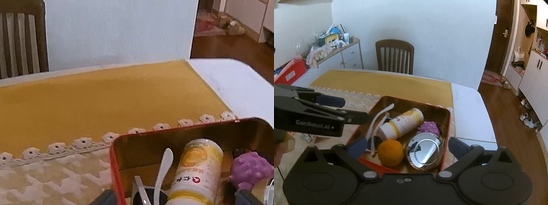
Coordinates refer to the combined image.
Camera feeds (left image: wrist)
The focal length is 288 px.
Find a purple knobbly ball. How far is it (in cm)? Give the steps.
Location: (250, 168)
Edges: (230, 181), (266, 159)
Size in the image = √((266 - 230)² + (181 - 159)²) = 42 px
True size ≈ 4.4 cm
Distance from the camera = focal length · true size / size in the image = 288 · 4.4 / 42 = 30.2 cm
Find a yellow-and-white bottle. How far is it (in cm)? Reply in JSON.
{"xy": [195, 182], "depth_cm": 26.1}
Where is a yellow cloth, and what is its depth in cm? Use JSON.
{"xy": [26, 109], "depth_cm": 38.4}
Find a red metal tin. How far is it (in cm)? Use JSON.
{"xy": [118, 177], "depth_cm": 24.3}
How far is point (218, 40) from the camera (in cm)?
253.5
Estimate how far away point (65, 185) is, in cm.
30.0
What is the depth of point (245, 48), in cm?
247.3
